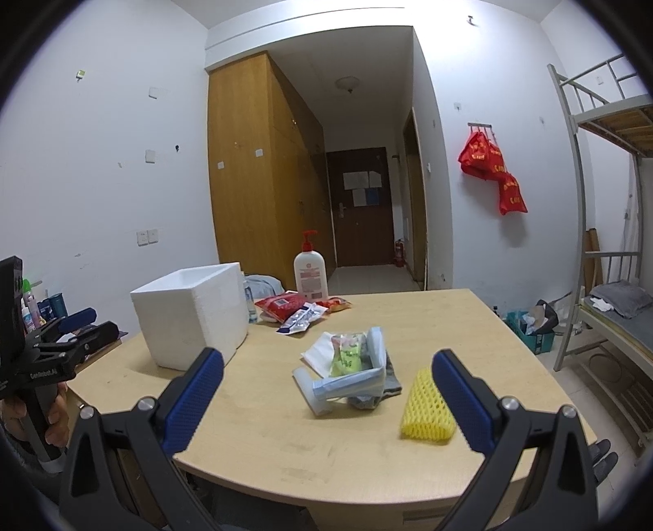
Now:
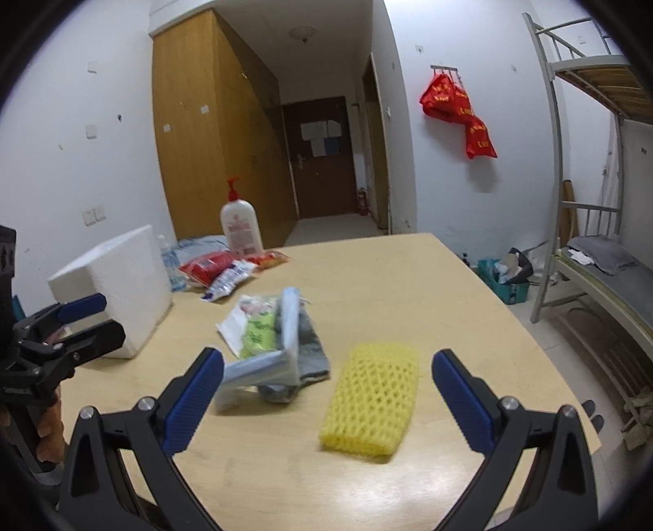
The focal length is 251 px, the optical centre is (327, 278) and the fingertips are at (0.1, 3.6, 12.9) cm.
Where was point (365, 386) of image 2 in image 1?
[432, 393]
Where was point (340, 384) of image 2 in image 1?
[414, 393]
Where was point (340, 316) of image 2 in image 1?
[403, 352]
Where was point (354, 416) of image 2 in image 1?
[427, 410]
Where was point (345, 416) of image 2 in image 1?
[421, 411]
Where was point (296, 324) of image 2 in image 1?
[384, 352]
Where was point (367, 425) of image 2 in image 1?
[436, 416]
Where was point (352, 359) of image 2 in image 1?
[419, 378]
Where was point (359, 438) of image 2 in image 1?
[431, 424]
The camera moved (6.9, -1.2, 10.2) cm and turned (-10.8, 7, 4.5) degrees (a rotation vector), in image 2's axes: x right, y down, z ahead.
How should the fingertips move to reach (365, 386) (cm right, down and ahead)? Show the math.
Same point in image 1: (432, 393)
Lens distortion: too large to triangulate
Estimated depth ≈ 19.1 cm
Right of the camera ≈ 3.1 cm
Down from the camera ≈ 8.9 cm
From the fingertips = (right, down, depth) - fingertips = (3.1, 8.9, 19.1) - (0.1, 3.6, 12.9) = (3.0, 5.3, 6.2) cm
Would closing now pinch that exact spot? no
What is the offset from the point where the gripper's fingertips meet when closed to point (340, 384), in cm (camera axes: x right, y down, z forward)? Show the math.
Same point in image 1: (414, 393)
Lens distortion: too large to triangulate
Estimated depth ≈ 20.6 cm
Right of the camera ≈ 1.2 cm
Down from the camera ≈ 9.3 cm
From the fingertips = (right, down, depth) - fingertips = (1.2, 9.3, 20.6) - (0.1, 3.6, 12.9) = (1.1, 5.7, 7.7) cm
Would closing now pinch that exact spot? no
